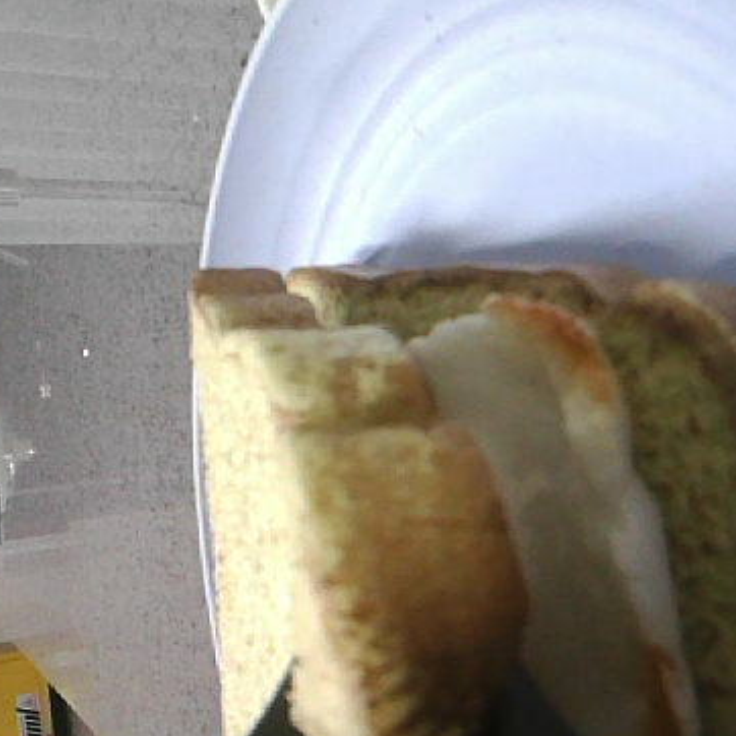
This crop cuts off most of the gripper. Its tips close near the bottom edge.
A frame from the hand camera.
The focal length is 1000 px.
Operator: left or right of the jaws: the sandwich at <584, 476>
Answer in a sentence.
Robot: To bring the tool in line with the sandwich at <584, 476>, nudge it right.
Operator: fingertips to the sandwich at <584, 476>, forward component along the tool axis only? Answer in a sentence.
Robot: Only counting the approach direction, the sandwich at <584, 476> is forward of the fingertip plane by 0.009 metres.
